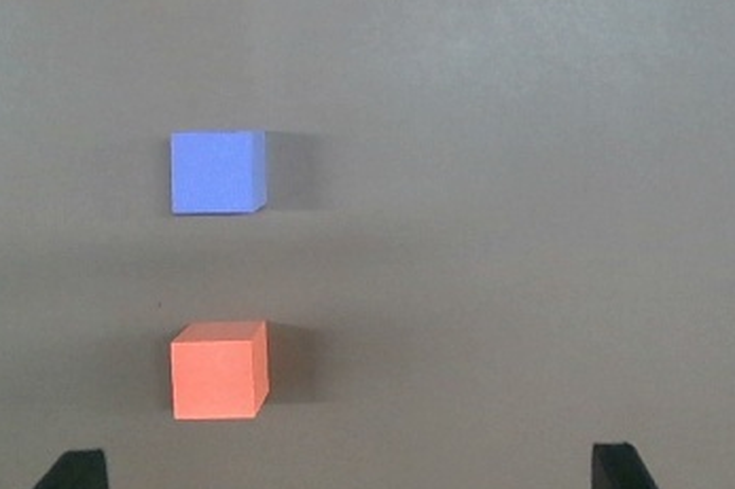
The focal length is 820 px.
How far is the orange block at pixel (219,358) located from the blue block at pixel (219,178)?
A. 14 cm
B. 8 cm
A. 14 cm
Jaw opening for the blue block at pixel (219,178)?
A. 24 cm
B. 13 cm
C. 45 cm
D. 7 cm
D. 7 cm
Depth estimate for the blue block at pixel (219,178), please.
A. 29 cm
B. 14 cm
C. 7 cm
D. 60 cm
D. 60 cm
